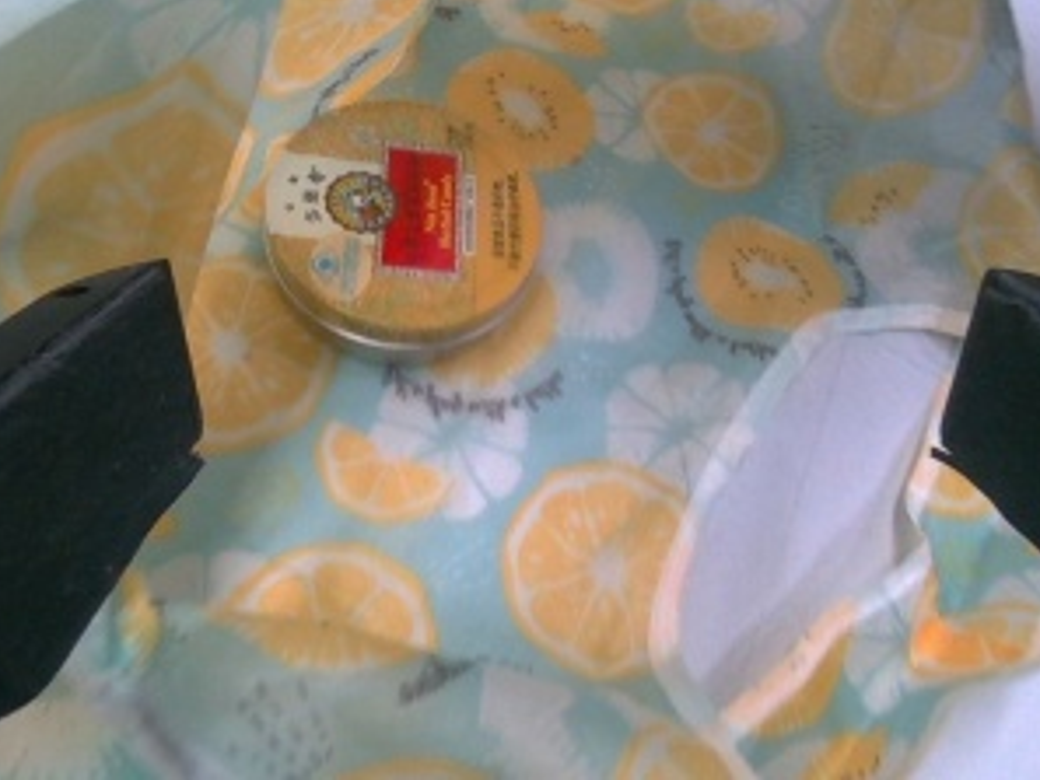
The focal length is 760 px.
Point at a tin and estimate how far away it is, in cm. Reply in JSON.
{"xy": [400, 222], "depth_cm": 19.1}
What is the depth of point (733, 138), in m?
0.258
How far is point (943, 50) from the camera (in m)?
0.223
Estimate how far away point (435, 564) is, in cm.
18.0
